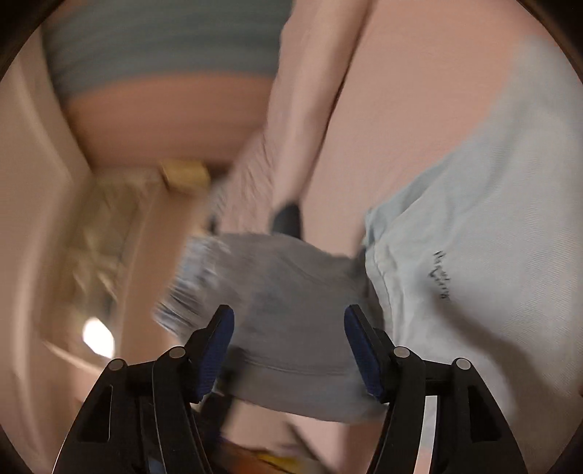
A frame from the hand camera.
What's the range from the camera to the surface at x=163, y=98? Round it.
That's 42 inches.
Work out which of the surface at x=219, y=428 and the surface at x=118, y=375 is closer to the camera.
The surface at x=118, y=375, it seems.
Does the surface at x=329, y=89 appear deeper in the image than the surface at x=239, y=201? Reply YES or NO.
NO.
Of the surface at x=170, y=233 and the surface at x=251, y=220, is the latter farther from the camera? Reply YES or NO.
NO.
